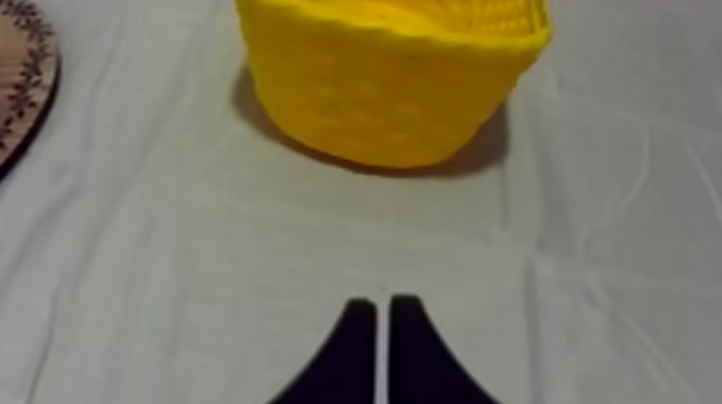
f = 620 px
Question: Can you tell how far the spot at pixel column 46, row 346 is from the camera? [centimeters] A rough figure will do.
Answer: 26 cm

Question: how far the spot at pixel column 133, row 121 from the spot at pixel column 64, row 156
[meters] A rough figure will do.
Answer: 0.05 m

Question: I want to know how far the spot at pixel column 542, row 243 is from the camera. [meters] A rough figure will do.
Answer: 0.36 m

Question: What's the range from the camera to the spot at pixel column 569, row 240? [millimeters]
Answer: 365 mm

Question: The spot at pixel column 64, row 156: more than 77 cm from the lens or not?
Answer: No

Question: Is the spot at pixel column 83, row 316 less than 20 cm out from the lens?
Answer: No

